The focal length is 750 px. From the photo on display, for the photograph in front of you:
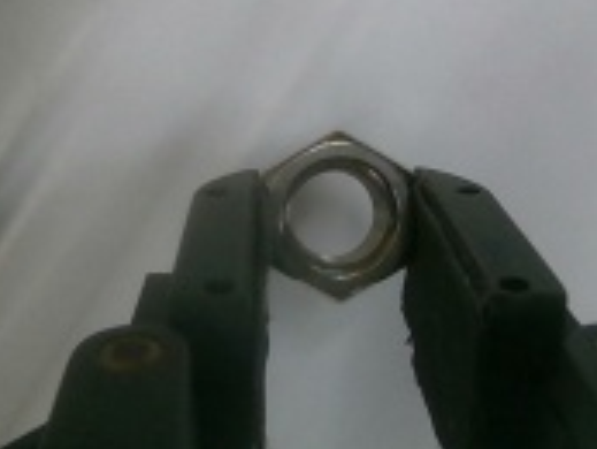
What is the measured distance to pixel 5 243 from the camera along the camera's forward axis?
11.7 cm

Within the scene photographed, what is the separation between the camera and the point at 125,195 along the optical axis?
0.120m

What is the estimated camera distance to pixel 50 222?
0.387 ft

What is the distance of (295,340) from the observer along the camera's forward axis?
0.126 metres

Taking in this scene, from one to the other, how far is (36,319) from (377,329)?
56 millimetres

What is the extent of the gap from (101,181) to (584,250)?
83 mm

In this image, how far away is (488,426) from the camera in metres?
0.069

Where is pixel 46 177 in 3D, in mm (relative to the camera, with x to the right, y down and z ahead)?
(-40, -7, 118)

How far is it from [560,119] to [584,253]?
0.024m

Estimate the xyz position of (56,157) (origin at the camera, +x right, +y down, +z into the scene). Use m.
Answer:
(-0.039, -0.011, 0.118)

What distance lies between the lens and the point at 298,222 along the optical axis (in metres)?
0.120

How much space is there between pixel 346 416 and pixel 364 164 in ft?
0.151

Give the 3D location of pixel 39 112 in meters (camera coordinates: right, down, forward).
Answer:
(-0.041, -0.018, 0.117)

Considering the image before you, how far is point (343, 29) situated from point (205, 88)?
2.5 cm

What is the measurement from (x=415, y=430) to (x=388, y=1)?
73 millimetres

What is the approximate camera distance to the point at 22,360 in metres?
0.118

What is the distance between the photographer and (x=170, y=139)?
12.1 cm

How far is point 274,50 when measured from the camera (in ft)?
0.403
